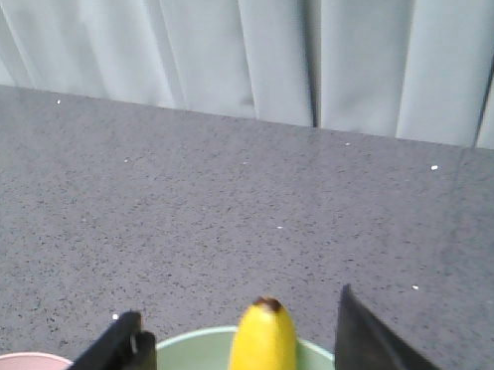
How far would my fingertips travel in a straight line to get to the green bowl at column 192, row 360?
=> roughly 21.4 cm
